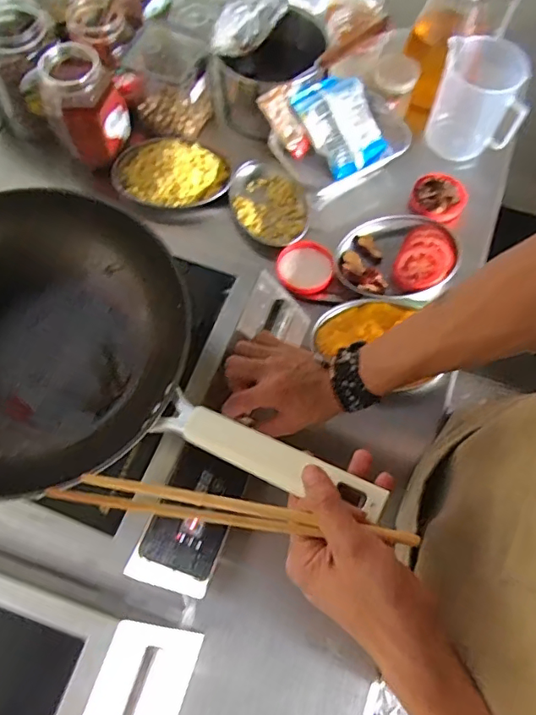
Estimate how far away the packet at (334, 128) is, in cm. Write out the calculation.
Endpoints: (319, 80), (363, 170)
Actual span: about 15.3 cm
Span in the image = sqrt((363 - 319)^2 + (170 - 80)^2) = 100 px
Focal length: about 510 px
Distance = focal length * actual span / span in the image = 510 * 15.3 / 100 = 78.0 cm
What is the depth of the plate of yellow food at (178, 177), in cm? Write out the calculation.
Endpoints: (111, 173), (231, 173)
Actual span: about 18.3 cm
Span in the image = 231 - 111 = 120 px
Distance = focal length * actual span / span in the image = 510 * 18.3 / 120 = 77.8 cm
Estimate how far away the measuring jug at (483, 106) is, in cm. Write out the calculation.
Endpoints: (468, 36), (467, 161)
Actual span: about 19.6 cm
Span in the image = sqrt((468 - 467)^2 + (161 - 36)^2) = 125 px
Distance = focal length * actual span / span in the image = 510 * 19.6 / 125 = 80.0 cm
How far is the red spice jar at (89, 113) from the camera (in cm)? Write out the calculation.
Endpoints: (51, 47), (111, 162)
Actual span: about 19.2 cm
Span in the image = sqrt((111 - 51)^2 + (162 - 47)^2) = 130 px
Distance = focal length * actual span / span in the image = 510 * 19.2 / 130 = 75.3 cm
